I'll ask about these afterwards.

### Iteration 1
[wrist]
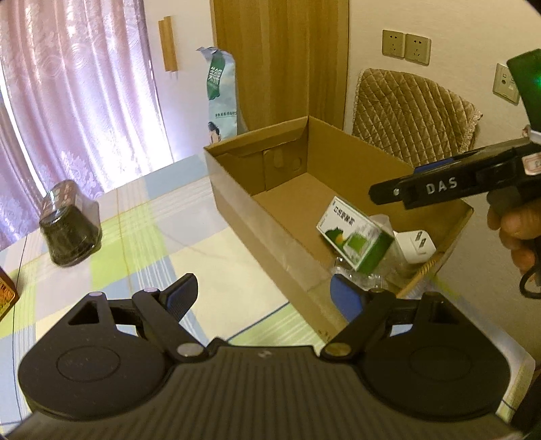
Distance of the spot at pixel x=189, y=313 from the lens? 304 millimeters
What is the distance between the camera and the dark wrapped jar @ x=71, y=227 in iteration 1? 352 millimeters

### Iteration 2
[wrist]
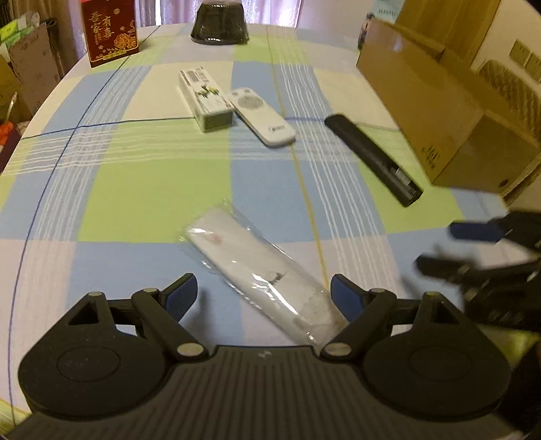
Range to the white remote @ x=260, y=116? 278 millimeters
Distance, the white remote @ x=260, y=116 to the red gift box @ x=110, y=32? 367 millimeters
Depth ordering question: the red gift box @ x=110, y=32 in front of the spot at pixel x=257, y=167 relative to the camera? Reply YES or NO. NO

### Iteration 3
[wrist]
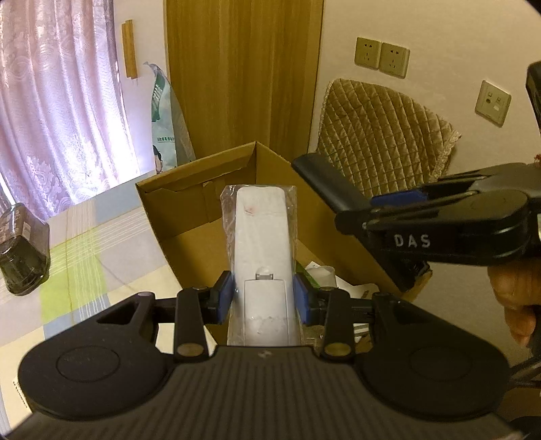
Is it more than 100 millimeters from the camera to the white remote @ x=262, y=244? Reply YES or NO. YES
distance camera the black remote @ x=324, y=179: 212 millimeters
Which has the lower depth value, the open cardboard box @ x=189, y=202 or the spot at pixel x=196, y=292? the spot at pixel x=196, y=292
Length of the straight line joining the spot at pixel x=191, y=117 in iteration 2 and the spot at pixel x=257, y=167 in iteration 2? 115 millimeters
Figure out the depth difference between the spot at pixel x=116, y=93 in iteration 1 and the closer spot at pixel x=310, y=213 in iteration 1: 588 millimeters

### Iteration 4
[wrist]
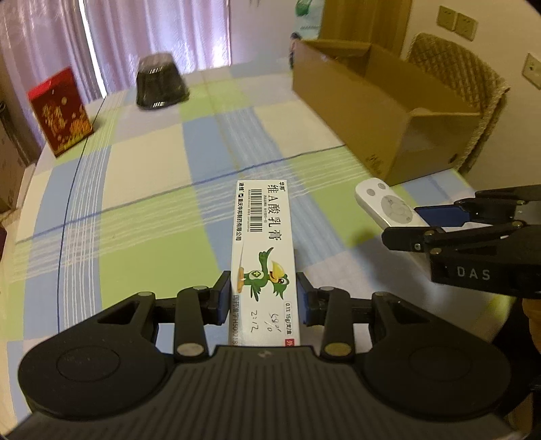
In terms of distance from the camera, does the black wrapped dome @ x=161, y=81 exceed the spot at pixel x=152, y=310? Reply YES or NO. YES
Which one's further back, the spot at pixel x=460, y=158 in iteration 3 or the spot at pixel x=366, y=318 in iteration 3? the spot at pixel x=460, y=158 in iteration 3

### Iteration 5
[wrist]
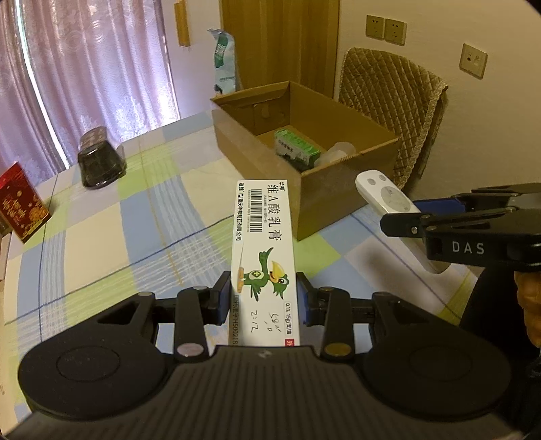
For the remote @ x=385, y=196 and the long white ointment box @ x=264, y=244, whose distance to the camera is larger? the remote
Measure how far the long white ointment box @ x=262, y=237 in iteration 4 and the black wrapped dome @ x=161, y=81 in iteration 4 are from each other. 476 millimeters
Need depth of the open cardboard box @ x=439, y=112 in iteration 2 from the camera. 243 millimeters
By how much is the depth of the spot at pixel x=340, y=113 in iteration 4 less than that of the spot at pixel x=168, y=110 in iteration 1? 712 millimeters
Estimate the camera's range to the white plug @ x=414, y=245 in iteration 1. 287 millimeters
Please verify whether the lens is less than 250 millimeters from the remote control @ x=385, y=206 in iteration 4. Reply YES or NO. YES
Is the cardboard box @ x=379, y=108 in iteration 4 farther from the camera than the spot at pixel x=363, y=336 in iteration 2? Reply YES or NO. YES
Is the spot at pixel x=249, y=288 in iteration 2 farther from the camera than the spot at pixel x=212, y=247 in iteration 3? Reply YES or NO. NO
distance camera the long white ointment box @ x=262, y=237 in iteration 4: 155 millimeters
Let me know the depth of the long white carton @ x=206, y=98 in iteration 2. 269 millimeters
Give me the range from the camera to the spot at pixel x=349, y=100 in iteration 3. 644 millimeters
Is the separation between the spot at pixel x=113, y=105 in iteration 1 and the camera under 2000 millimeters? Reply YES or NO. YES
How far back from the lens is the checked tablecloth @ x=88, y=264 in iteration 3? 360 millimeters
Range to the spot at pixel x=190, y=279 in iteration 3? 359 millimeters
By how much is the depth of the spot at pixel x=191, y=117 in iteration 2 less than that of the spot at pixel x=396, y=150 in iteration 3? 301 millimeters
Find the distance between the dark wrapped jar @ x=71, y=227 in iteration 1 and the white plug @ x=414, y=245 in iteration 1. 544 millimeters
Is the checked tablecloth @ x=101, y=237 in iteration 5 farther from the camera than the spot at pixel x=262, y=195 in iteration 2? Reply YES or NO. YES
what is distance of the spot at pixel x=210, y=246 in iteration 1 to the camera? 391 millimeters
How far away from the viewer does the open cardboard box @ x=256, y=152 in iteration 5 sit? 381 millimeters
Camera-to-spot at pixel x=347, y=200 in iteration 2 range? 243 millimeters
